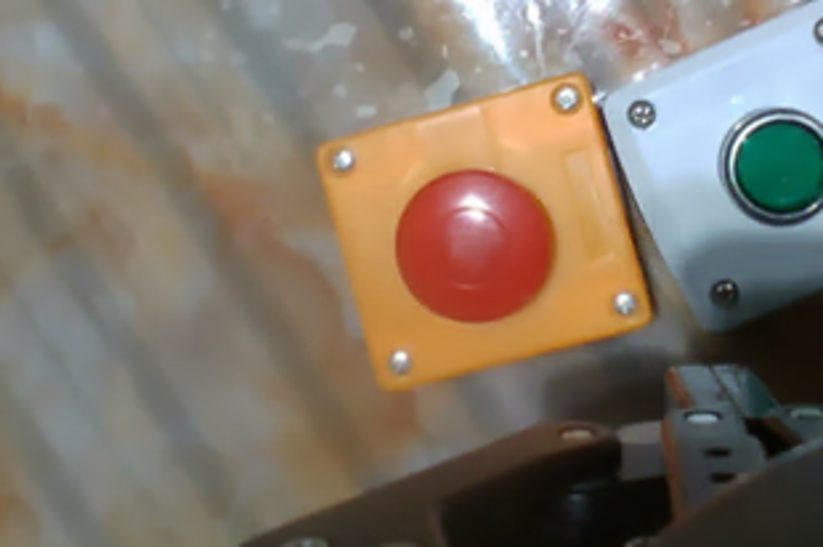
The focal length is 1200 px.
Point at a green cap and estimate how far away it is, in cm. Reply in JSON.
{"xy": [787, 163], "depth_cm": 30.3}
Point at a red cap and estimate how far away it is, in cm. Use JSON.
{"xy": [473, 245], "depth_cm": 30.6}
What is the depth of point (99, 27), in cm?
40.0
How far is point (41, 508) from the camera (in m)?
0.404
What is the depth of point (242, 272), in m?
0.398
